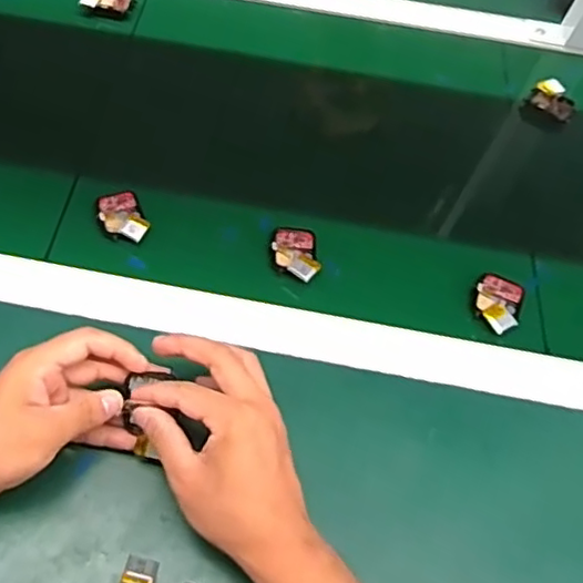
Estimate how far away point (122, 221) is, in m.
0.57
